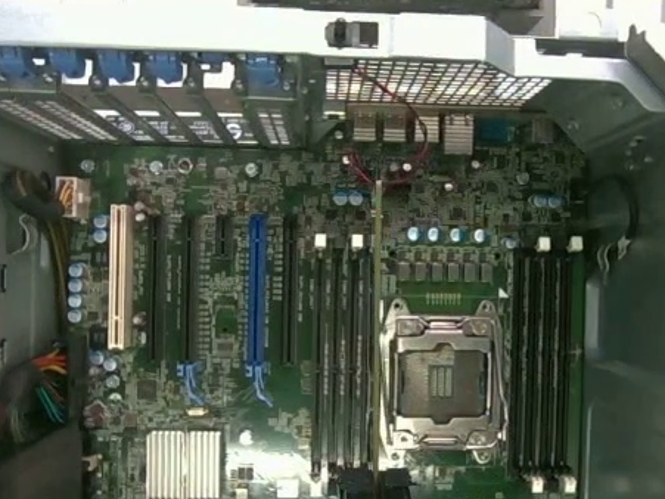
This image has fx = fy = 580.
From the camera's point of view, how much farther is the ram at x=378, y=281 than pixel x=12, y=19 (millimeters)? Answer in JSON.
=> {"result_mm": 143}
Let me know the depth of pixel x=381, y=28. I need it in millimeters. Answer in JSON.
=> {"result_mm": 216}
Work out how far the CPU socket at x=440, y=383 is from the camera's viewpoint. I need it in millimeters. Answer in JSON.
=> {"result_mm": 360}
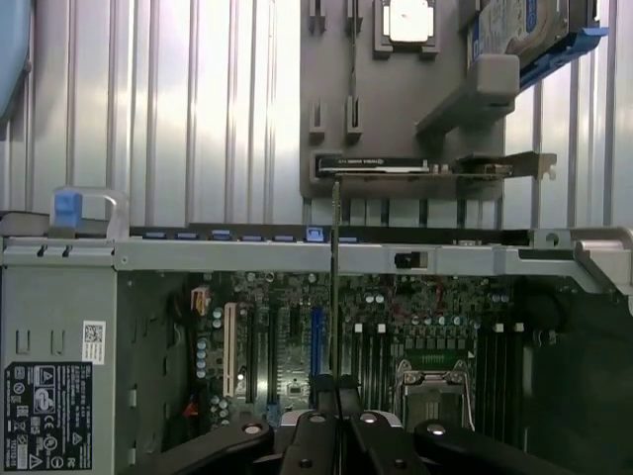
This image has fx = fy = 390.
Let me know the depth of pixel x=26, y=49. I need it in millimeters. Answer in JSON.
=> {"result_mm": 357}
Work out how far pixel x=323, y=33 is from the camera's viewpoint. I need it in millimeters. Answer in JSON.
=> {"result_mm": 385}
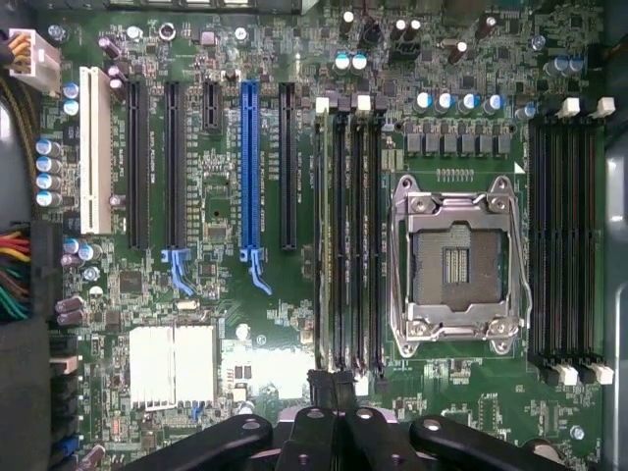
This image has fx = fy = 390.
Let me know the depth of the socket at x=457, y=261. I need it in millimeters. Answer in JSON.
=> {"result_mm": 220}
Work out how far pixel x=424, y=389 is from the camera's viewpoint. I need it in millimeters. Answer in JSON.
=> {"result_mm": 223}
